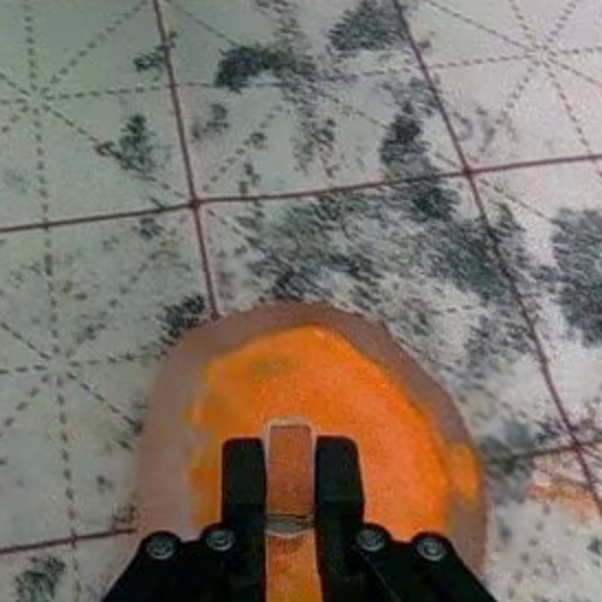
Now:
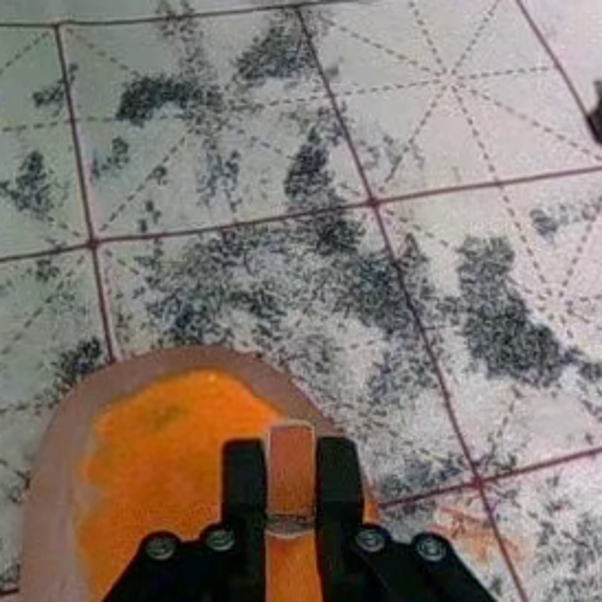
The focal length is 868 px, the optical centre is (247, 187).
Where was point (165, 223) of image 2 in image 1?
[264, 186]
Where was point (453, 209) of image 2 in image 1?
[547, 181]
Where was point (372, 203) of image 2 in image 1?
[466, 172]
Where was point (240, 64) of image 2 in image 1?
[333, 36]
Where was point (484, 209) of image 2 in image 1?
[578, 182]
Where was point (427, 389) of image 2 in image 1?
[524, 354]
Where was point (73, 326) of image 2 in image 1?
[177, 282]
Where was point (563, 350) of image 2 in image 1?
out of view
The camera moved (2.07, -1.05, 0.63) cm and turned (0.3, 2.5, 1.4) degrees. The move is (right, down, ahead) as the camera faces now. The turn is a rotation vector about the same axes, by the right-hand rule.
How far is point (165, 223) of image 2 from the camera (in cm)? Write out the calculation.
In image 1: (264, 186)
Lens distortion: small
Corrected for the turn = (264, 186) rotated by (-0.3, -2.5, -1.4) degrees = (226, 191)
Parallax in x = 226 - 165 = 61 px
Pixels from centre = 226 - 247 = -21 px
Depth = (focal length * move right - pixels from centre * move ahead) / parallax = (868 * 2.07 - (-21) * 0.63) / 61 = (1796.76 - (-13.23)) / 61 = 1809.99 / 61 = 29.7 cm
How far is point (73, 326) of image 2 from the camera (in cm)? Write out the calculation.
In image 1: (177, 282)
Lens distortion: small
Corrected for the turn = (177, 282) rotated by (-0.3, -2.5, -1.4) degrees = (141, 289)
Parallax in x = 141 - 73 = 68 px
Pixels from centre = 141 - 247 = -106 px
Depth = (focal length * move right - pixels from centre * move ahead) / parallax = (868 * 2.07 - (-106) * 0.63) / 68 = (1796.76 - (-66.78)) / 68 = 1863.54 / 68 = 27.4 cm
